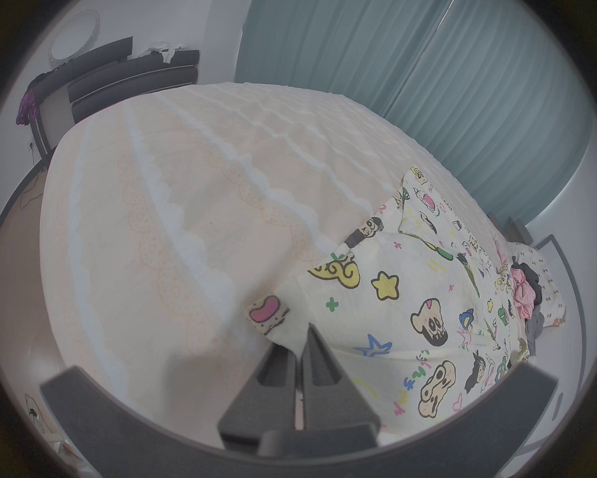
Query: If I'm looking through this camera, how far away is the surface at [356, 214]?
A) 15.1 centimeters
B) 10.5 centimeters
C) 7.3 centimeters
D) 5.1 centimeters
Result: A
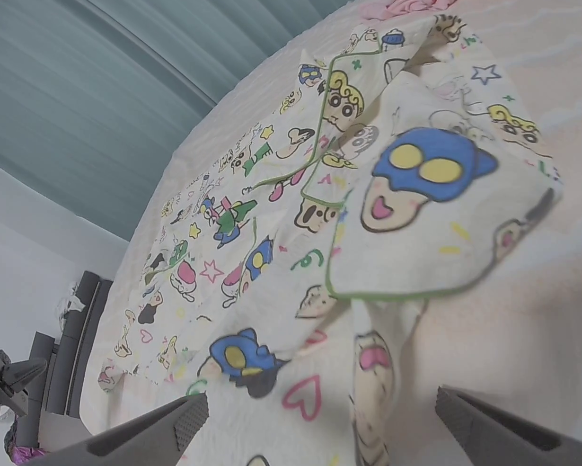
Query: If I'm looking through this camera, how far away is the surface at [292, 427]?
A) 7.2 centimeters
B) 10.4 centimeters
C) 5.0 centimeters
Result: B
